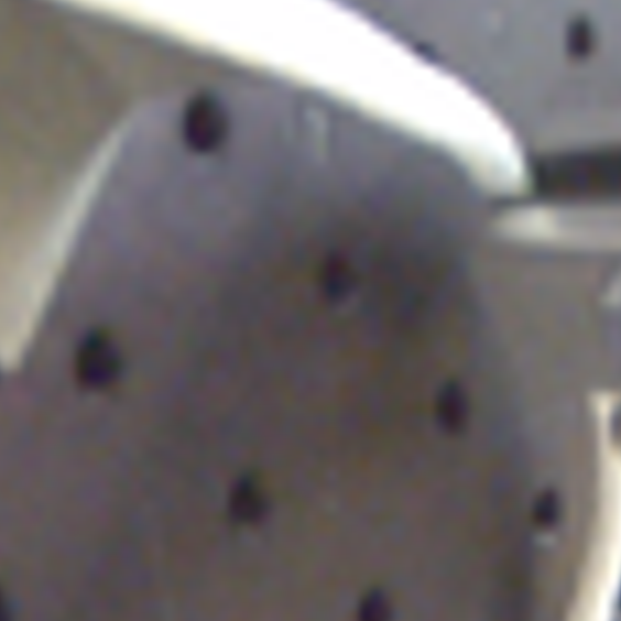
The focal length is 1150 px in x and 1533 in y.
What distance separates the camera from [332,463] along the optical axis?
0.15 meters

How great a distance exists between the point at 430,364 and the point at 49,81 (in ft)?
0.21

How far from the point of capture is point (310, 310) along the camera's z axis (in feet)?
0.47

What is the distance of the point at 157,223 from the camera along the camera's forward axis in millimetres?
130

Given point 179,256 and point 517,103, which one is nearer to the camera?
point 179,256

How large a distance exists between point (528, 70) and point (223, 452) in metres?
0.07

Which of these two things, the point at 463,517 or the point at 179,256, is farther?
the point at 463,517

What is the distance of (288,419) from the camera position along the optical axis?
0.466ft

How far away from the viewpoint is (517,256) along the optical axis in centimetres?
12.7

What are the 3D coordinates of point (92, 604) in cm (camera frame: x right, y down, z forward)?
(-2.5, 2.5, 12.7)

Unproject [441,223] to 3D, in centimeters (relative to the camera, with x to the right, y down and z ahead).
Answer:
(1.8, -0.9, 15.6)

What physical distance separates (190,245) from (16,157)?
0.03 meters

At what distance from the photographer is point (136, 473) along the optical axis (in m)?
0.13

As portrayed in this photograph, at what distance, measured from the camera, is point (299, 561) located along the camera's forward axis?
144 millimetres

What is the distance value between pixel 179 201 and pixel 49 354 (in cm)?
2.1

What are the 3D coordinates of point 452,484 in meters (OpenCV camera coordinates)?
(0.020, 0.018, 0.160)

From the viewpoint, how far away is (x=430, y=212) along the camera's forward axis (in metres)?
0.15

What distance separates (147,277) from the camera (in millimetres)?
129

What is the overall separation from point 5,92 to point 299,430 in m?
0.05

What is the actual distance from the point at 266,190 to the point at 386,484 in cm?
3.5
